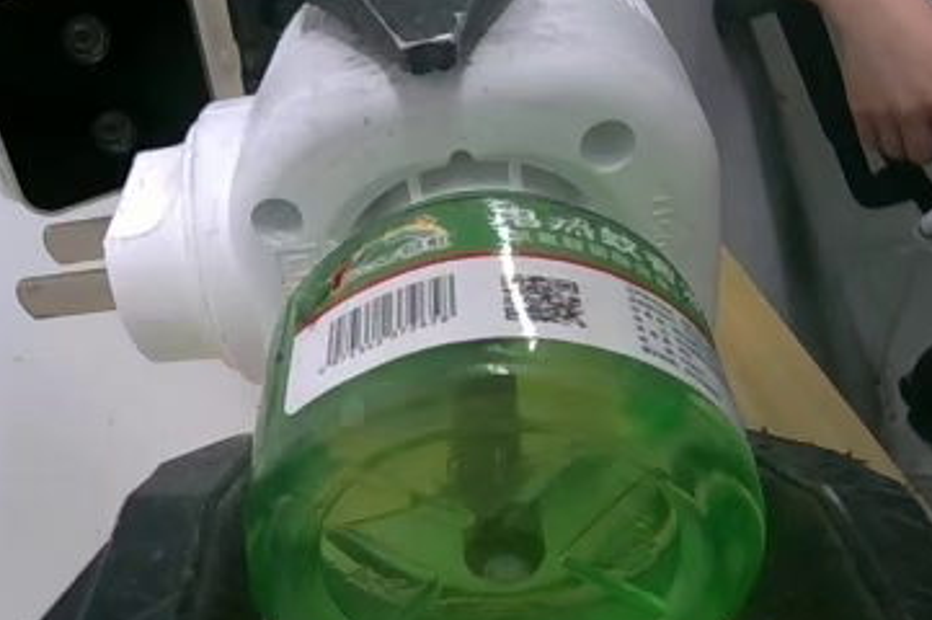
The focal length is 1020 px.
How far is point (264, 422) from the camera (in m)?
0.087
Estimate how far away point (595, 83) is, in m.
0.102
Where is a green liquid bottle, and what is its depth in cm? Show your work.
Location: (504, 515)
Opposite edges: (256, 453), (749, 453)
Apparent size = 749 − 256 = 493 px
True size ≈ 3.8 cm
Distance from the camera = focal length × true size / apparent size = 1020 × 3.8 / 493 = 7.9 cm
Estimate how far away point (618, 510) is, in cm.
7.9
